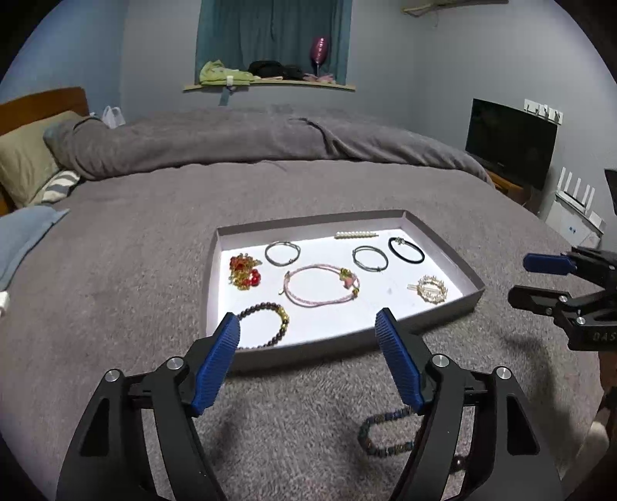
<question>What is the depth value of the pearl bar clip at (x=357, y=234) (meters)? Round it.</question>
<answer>0.35 meters.</answer>
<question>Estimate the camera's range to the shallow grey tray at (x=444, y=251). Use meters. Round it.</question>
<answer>0.29 meters.</answer>
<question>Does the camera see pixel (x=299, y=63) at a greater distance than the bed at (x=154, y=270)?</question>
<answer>Yes.</answer>
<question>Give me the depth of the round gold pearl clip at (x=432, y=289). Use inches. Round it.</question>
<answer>10 inches.</answer>
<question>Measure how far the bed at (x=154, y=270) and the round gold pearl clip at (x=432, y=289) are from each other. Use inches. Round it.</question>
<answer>14 inches.</answer>
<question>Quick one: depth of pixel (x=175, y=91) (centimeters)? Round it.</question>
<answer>150 centimeters.</answer>
